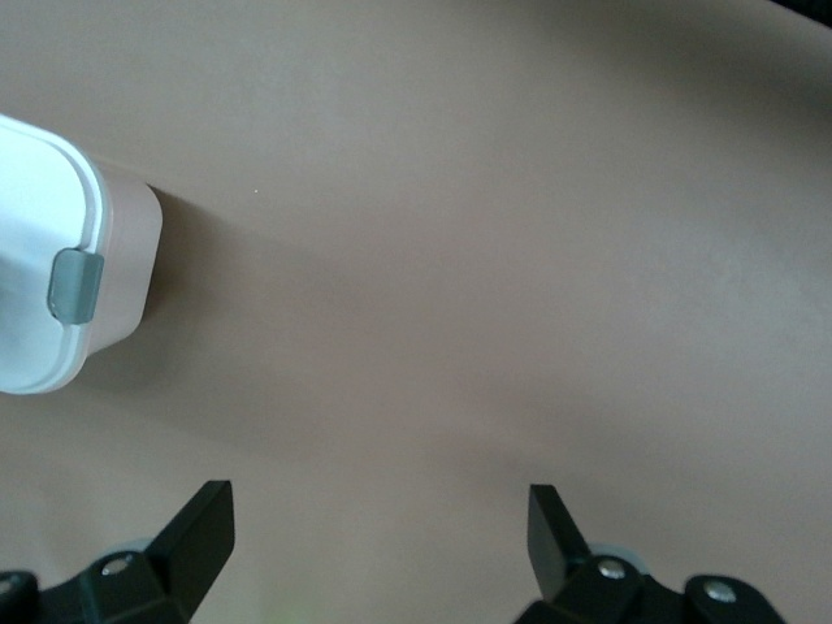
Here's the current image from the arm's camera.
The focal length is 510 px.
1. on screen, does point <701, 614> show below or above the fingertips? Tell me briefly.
Point <701, 614> appears below the fingertips in the frame.
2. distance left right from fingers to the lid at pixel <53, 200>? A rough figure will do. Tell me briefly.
Estimate: 305mm to the left.
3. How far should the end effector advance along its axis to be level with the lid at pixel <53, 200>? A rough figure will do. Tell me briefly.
289mm or so.
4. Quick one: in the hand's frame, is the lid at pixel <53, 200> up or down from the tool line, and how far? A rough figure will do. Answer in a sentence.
It's 126mm up.
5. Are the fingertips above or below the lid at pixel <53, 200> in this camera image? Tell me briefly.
The fingertips appear below the lid at pixel <53, 200> in the camera image.
